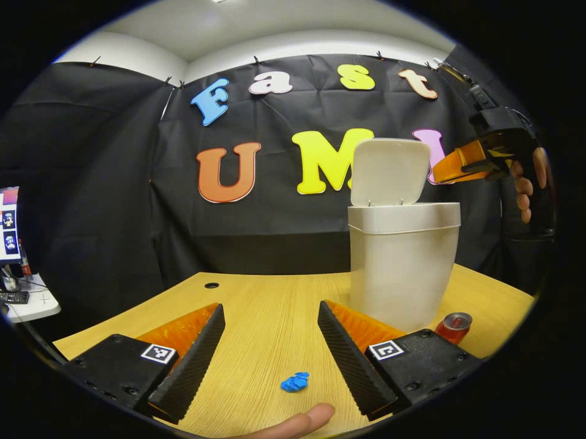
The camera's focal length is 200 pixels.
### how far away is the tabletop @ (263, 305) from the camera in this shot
17.8 in from the camera.

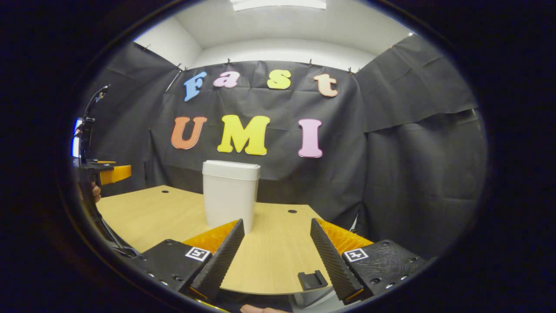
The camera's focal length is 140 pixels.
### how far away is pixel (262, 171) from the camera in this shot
35.9 in from the camera.

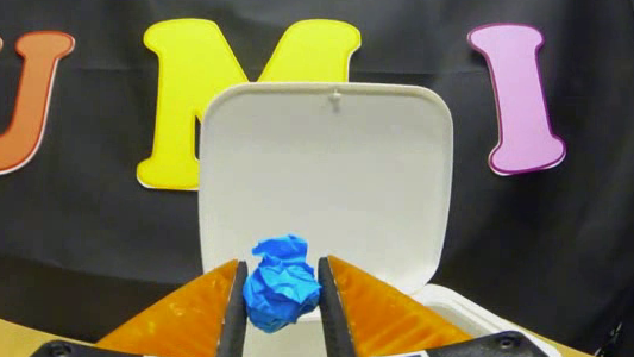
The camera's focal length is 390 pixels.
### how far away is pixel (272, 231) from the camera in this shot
10.5 in from the camera.

